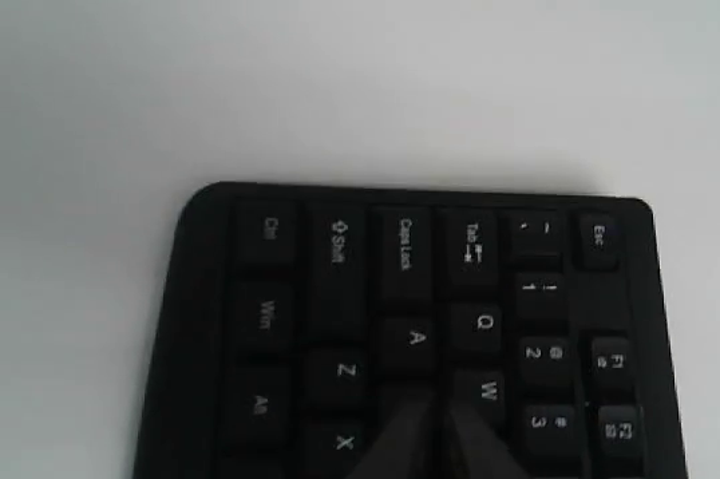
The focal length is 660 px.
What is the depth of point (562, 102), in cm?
23.1
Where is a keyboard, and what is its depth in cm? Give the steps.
Pixel: (319, 304)
Edge pixels: (144, 415), (670, 362)
Span in the image = sqrt((670 - 144)**2 + (415 - 362)**2) = 529 px
Real span ~ 14.2 cm
Depth = focal length * real span / span in the image = 660 * 14.2 / 529 = 17.7 cm
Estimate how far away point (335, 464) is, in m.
0.17
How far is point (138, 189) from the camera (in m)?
0.20
